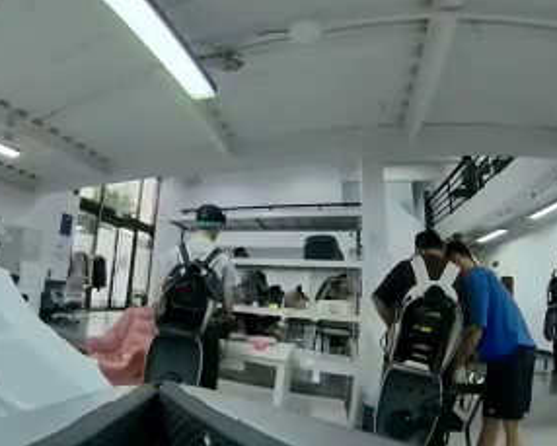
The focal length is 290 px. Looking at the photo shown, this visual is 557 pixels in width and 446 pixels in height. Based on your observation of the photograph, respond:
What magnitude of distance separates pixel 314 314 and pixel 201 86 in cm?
193.2

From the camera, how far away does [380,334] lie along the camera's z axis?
261.4cm

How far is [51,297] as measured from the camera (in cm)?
384.1

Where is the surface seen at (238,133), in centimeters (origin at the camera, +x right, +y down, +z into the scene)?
(-40.8, -100.9, 329.9)

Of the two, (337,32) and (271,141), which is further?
(271,141)

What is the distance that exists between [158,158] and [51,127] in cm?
143.3

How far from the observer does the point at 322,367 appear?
240.2 centimetres

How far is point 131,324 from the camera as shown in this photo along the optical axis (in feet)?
8.420

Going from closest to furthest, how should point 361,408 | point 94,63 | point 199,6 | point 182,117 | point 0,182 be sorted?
point 199,6 → point 94,63 → point 361,408 → point 182,117 → point 0,182

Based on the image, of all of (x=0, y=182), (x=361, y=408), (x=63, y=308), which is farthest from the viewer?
(x=63, y=308)

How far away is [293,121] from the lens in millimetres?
3104

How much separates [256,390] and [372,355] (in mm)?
1162

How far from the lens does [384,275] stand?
2.752 m

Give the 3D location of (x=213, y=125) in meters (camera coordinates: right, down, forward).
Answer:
(-0.597, -0.972, 2.838)

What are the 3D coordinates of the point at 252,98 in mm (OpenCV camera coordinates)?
(-191, -1149, 2695)

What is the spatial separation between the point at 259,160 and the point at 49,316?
14.202 ft

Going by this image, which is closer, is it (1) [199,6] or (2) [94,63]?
(1) [199,6]

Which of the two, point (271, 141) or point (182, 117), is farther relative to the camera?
point (271, 141)

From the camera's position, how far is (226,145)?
3204 millimetres

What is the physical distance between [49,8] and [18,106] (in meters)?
1.465

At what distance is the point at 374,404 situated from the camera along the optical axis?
240.4cm

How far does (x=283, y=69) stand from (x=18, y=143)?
344.4cm

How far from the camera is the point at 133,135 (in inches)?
122.36
